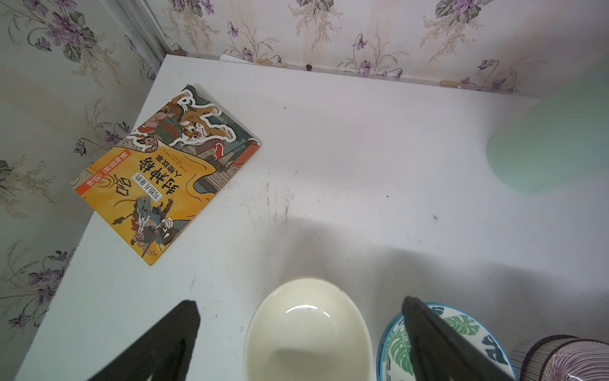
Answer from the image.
Under 20 cm from the camera, the spot at pixel x=464, y=184? (yes/no)
no
What is the distance between the camera and the spot at pixel x=503, y=288? A rough figure will do. Reply in plain English.
Close to 27 cm.
How far back from the lens is the spot at pixel x=493, y=164? A rough figure will do. Reply in plain English.
Roughly 32 cm from the viewpoint.
Along the viewing direction, how far away is the spot at pixel x=312, y=333? A rough figure will do. Reply in plain English.
The spot at pixel x=312, y=333 sits about 23 cm away.
Give me the depth of the spot at pixel x=366, y=271. A rough figure will do. Reply in plain English.
It's about 29 cm away.
